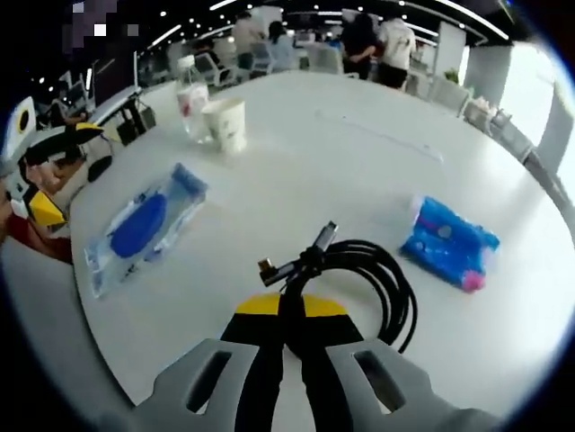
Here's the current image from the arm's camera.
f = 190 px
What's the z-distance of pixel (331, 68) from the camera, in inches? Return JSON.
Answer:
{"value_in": 66.5}
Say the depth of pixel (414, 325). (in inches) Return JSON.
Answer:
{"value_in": 4.7}
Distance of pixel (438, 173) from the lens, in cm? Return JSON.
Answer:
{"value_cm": 25.7}
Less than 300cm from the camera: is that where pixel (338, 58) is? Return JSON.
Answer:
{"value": true}
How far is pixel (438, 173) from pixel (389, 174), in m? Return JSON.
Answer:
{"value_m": 0.116}
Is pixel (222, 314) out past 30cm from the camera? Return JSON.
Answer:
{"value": false}
